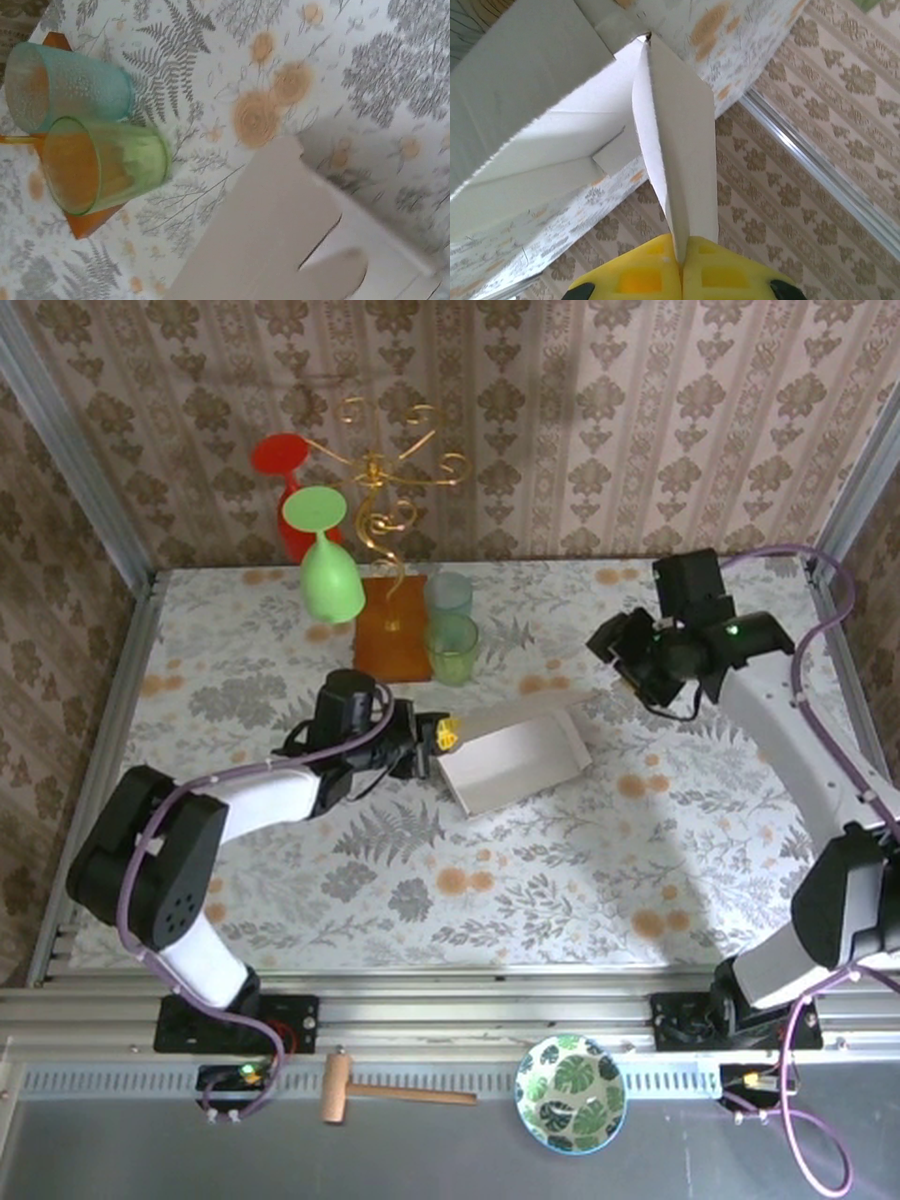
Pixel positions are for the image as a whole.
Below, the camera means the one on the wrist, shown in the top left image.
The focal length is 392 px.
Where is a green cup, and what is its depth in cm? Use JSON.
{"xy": [103, 160], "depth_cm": 30.4}
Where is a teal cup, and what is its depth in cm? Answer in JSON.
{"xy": [63, 84], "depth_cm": 32.0}
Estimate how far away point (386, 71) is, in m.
0.26
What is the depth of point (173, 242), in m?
0.40
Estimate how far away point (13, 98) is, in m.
0.35
